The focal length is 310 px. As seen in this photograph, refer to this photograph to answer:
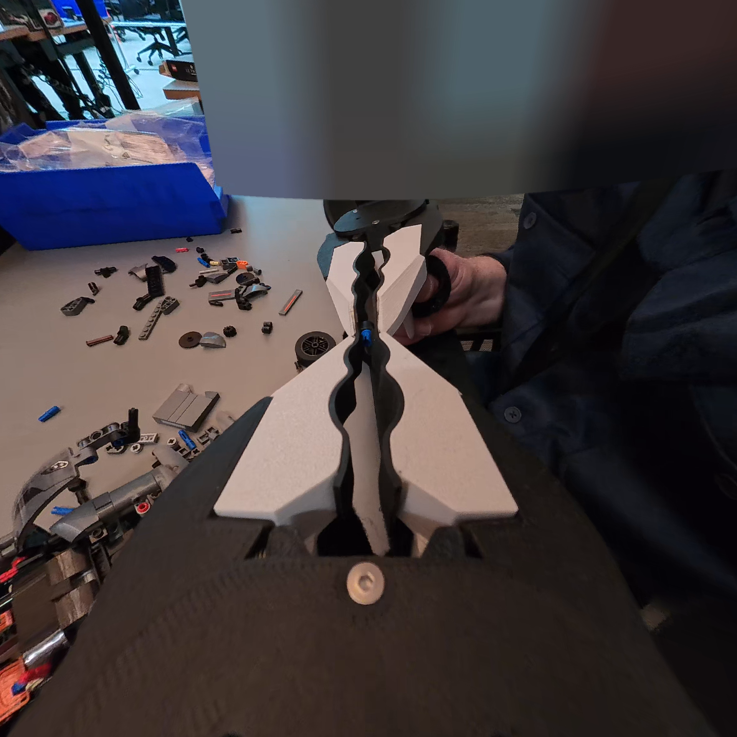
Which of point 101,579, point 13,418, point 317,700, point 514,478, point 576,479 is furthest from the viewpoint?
point 13,418

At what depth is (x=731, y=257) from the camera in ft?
0.52

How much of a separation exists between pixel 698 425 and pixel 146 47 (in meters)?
6.91

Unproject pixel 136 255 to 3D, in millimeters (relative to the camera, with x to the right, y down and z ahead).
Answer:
(-331, -161, 442)

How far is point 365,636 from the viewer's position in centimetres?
4.4

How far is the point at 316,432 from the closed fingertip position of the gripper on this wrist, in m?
0.08

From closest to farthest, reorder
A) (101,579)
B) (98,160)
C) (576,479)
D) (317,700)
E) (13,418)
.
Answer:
(317,700), (101,579), (576,479), (13,418), (98,160)

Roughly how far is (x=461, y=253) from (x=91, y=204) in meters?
1.69

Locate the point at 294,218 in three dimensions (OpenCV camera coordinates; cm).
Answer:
(-12.4, -25.1, 51.7)

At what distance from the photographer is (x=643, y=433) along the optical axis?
20.1cm

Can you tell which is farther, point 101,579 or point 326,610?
point 101,579

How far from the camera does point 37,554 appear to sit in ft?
0.61

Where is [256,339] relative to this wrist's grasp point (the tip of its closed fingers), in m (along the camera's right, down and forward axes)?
(-0.126, -0.017, 0.196)

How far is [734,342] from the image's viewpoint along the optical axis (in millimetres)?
154

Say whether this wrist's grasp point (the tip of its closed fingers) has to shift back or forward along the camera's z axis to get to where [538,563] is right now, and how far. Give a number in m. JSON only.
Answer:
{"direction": "back", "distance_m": 0.097}

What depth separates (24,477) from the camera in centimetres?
24.9

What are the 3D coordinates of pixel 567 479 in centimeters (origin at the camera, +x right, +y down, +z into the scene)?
(14.6, 8.1, 22.7)

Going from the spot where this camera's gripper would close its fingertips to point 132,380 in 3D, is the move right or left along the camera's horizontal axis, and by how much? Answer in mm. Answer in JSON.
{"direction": "left", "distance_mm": 236}

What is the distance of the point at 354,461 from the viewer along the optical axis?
26.2 centimetres

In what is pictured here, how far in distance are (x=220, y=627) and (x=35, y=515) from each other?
0.706 feet

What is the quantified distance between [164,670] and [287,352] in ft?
1.00

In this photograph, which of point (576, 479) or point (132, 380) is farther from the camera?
point (132, 380)

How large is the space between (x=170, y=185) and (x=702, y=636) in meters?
0.61

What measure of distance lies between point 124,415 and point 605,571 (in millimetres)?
351

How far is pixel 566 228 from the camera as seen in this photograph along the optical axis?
0.24m

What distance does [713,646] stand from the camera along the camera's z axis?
13.8 cm

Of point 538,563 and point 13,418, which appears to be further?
point 13,418
